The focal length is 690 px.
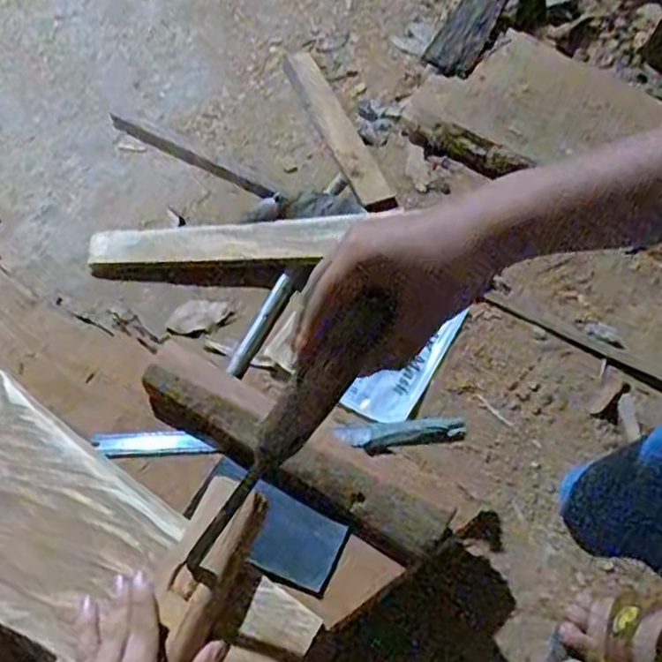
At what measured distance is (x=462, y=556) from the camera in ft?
2.04

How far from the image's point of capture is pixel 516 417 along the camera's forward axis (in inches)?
27.13

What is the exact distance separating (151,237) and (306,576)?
441 millimetres

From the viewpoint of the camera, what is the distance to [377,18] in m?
1.04

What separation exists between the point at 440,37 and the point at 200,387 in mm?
582

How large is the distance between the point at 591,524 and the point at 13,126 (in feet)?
2.80

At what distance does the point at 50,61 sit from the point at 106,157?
0.727ft

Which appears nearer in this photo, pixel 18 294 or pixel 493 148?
pixel 18 294

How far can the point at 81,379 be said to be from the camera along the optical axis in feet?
2.12

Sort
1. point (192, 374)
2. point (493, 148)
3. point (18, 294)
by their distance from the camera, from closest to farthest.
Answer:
point (192, 374) → point (18, 294) → point (493, 148)

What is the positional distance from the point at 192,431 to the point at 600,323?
1.449 ft

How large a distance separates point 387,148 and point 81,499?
57.4 centimetres

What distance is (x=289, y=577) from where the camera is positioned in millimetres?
544

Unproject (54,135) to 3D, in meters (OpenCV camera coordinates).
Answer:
(-0.363, -0.257, 0.900)

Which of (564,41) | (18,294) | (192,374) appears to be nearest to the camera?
(192,374)

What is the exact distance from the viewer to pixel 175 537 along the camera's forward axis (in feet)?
1.64

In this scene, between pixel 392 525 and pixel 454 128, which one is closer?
pixel 392 525

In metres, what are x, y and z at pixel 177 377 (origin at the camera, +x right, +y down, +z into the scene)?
(-0.135, 0.041, 0.606)

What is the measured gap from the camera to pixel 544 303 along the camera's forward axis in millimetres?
742

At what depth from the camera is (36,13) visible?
103.0 cm

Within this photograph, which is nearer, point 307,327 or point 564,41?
point 307,327

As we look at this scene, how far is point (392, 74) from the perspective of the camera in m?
0.95

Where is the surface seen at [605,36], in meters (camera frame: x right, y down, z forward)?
(0.402, -0.432, 1.006)
